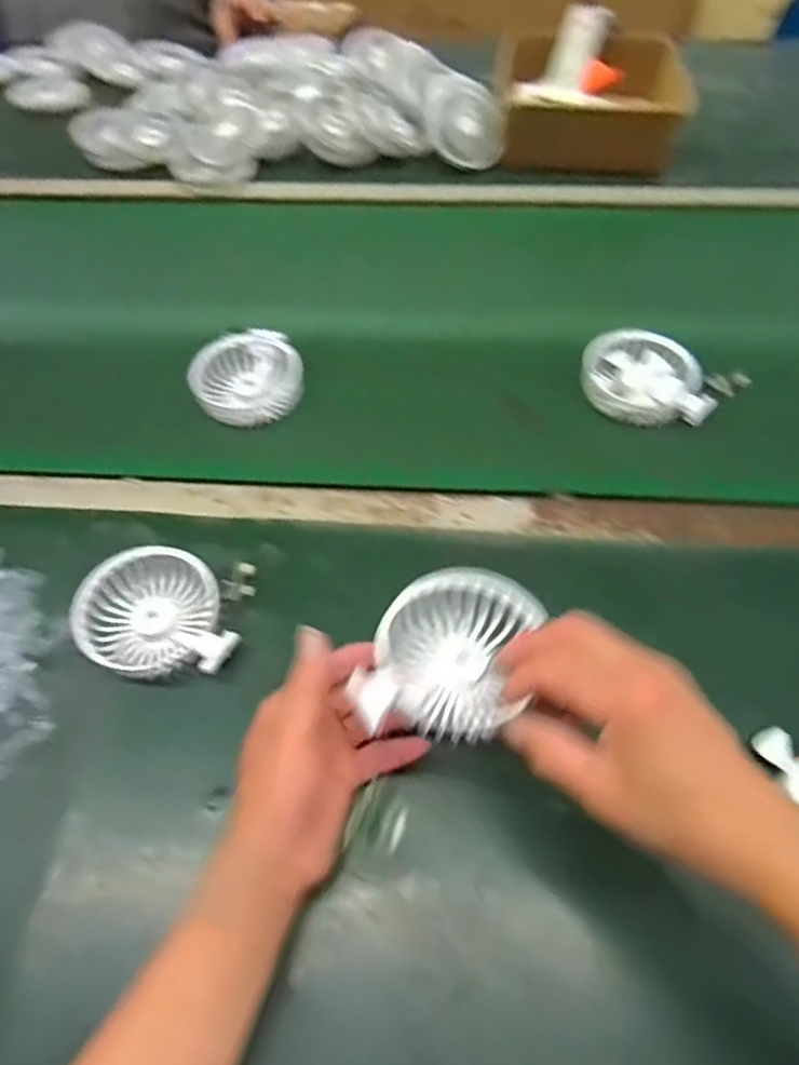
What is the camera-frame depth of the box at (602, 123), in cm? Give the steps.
Edge pixels: (507, 105), (696, 104)
True size parallel to the image plane ≈ 22.4 cm
Size in the image = √((696 - 507)² + (105 - 104)²) = 189 px
Focal length ≈ 680 px
Depth = focal length · true size / size in the image = 680 · 22.4 / 189 = 80.6 cm
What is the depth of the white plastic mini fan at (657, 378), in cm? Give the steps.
Edge pixels: (579, 378), (703, 378)
True size parallel to the image plane ≈ 10.6 cm
Size in the image = 703 - 579 = 124 px
Depth = focal length · true size / size in the image = 680 · 10.6 / 124 = 58.1 cm
